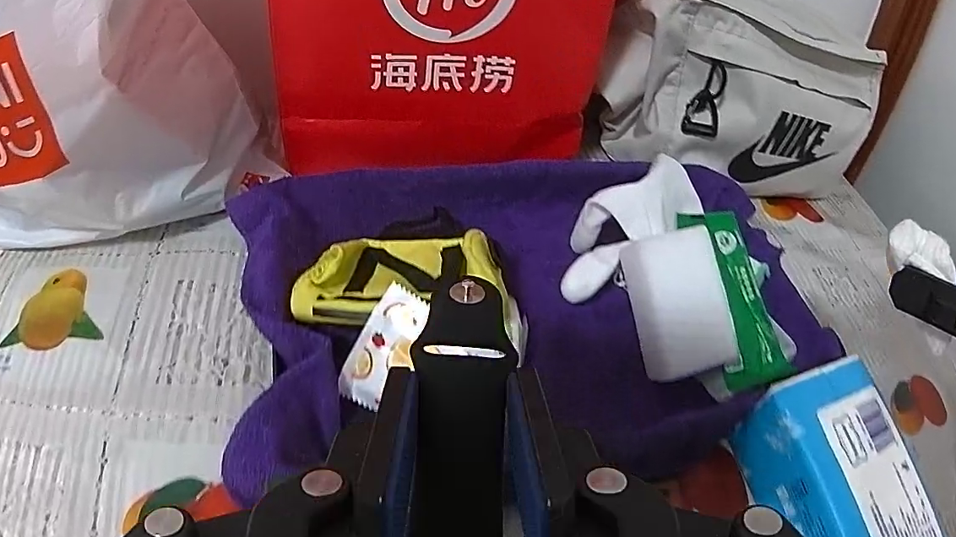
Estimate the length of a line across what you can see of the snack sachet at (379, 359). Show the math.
True size ≈ 6.1 cm
Opposite edges: (357, 403), (416, 292)
Apparent size = √((416 - 357)² + (403 - 292)²) = 126 px
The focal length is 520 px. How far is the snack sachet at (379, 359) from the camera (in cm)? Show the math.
Depth = focal length × true size / apparent size = 520 × 6.1 / 126 = 25.2 cm
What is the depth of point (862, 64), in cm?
38.4
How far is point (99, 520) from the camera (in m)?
0.184
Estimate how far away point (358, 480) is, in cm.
7.8
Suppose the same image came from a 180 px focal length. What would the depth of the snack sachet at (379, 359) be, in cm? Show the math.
Depth = focal length × true size / apparent size = 180 × 6.1 / 126 = 8.7 cm
